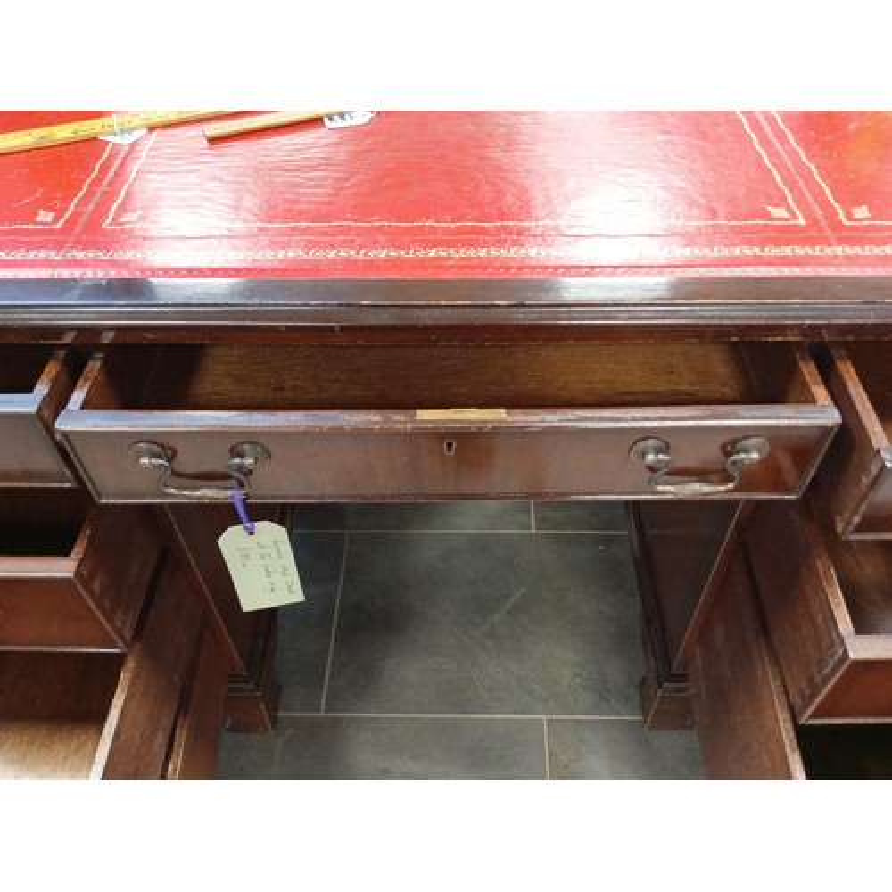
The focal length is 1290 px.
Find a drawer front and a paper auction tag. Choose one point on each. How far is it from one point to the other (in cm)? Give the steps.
Drawer front: at (448, 436), depth ≈ 89.0 cm
Paper auction tag: at (261, 566), depth ≈ 100.4 cm
Gap in the image plane ≈ 17.7 cm
Depth gap = 100.4 − 89.0 = 11.4 cm
Straight-line distance = √(gap in the image plane² + depth gap²) = √(17.7² + 11.4²) = 21.1 cm
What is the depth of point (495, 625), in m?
1.367
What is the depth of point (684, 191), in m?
0.986
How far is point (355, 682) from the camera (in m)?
1.331
